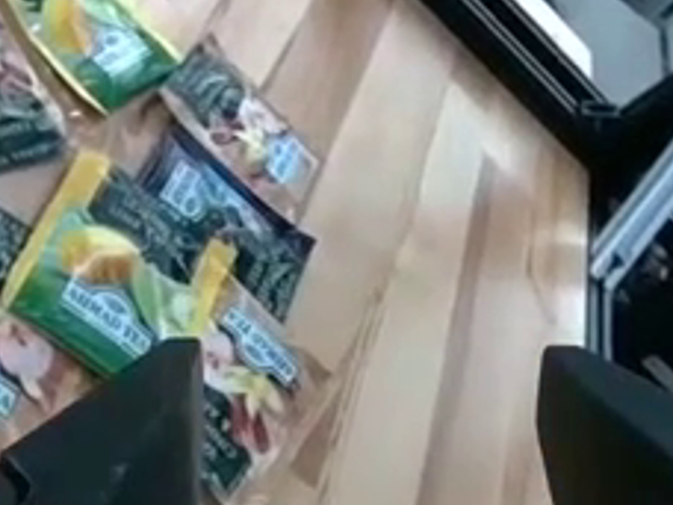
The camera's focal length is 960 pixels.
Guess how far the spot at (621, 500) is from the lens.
about 3.5 in
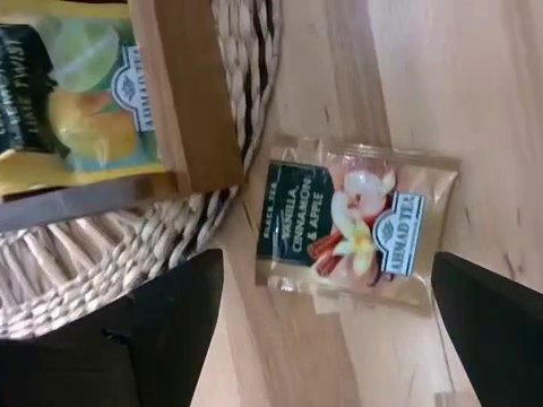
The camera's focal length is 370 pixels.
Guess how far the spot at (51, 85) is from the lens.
about 5.1 in
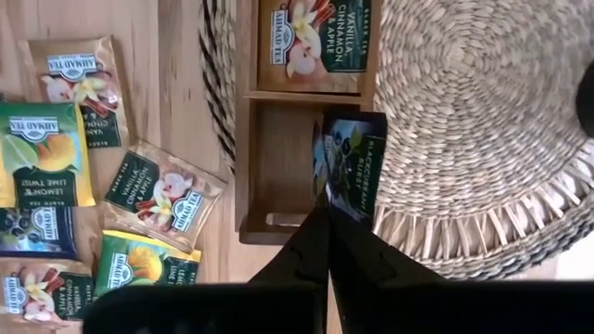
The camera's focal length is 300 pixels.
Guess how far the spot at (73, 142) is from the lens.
about 8.3 in
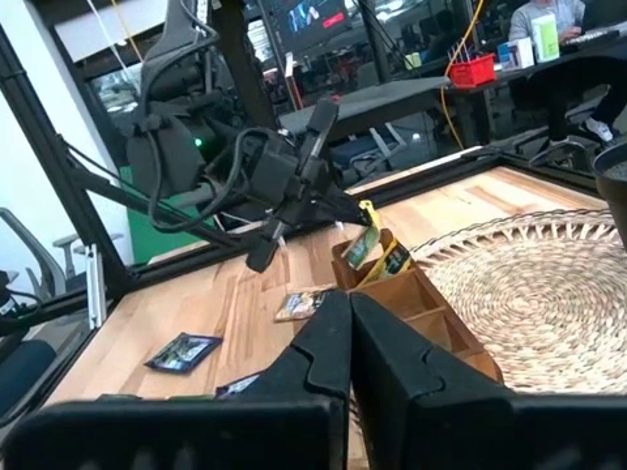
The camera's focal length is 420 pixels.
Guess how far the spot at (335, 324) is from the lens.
about 3.3 in
